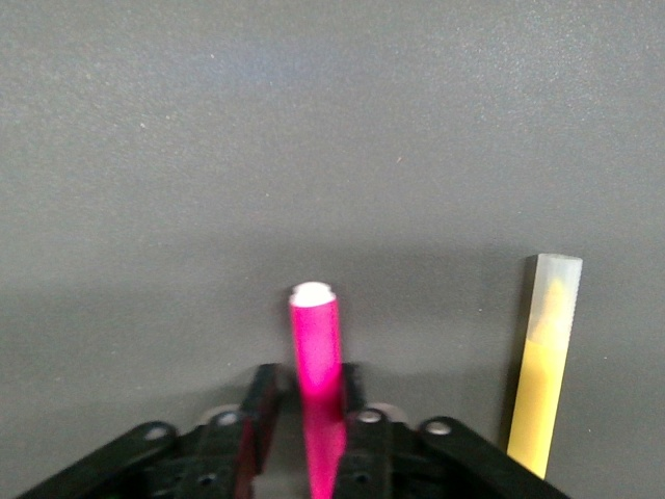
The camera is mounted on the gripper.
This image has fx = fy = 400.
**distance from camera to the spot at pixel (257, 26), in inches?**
5

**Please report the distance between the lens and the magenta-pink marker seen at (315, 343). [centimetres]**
14

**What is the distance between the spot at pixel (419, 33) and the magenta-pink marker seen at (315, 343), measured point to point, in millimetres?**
114

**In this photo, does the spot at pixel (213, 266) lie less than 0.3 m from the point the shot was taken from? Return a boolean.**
True

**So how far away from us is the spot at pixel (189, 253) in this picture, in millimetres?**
146

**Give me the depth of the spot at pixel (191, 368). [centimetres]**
15

